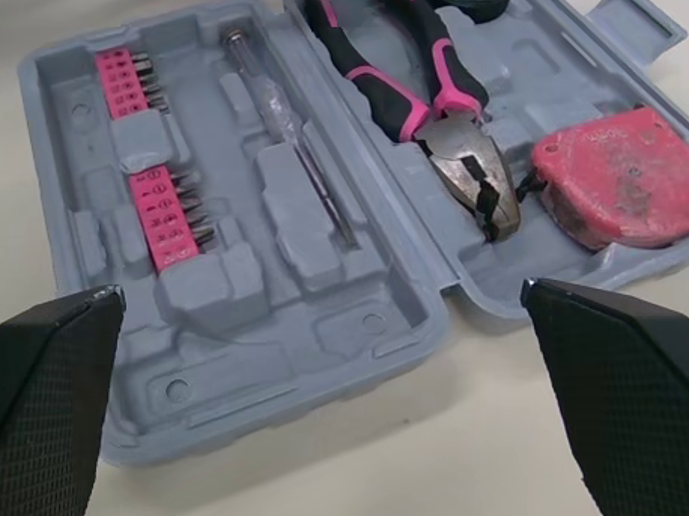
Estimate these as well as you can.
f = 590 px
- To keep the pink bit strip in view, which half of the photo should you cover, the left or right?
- Right
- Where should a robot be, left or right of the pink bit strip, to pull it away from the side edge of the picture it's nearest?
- Right
